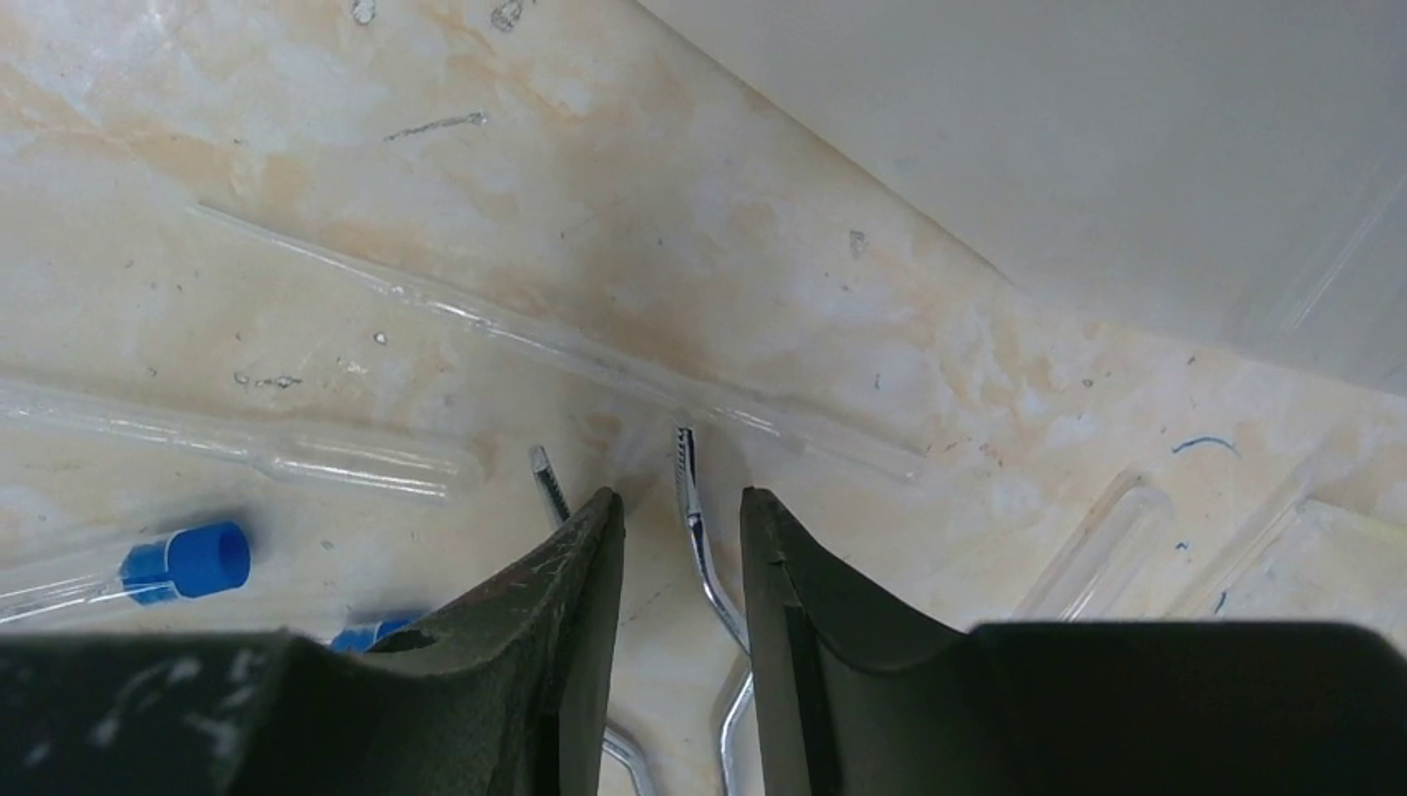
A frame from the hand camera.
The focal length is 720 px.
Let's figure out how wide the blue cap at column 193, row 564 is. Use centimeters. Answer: 1.2 cm
